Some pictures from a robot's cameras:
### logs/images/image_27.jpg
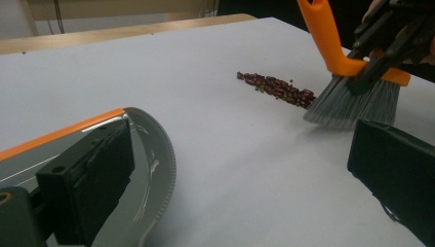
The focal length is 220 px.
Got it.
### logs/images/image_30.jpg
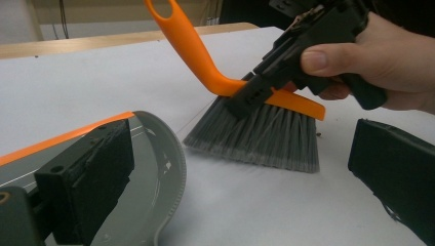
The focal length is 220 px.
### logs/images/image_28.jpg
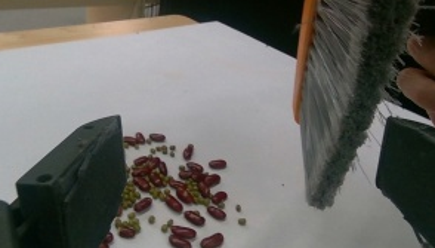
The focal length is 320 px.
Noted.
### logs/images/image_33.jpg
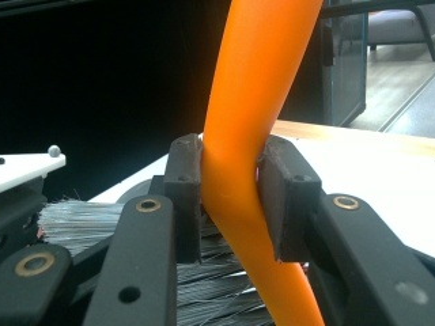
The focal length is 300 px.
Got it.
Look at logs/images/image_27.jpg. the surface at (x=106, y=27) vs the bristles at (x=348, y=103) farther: The surface at (x=106, y=27)
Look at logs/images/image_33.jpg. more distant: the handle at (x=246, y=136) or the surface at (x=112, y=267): The handle at (x=246, y=136)
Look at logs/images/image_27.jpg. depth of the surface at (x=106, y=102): 25.7 cm
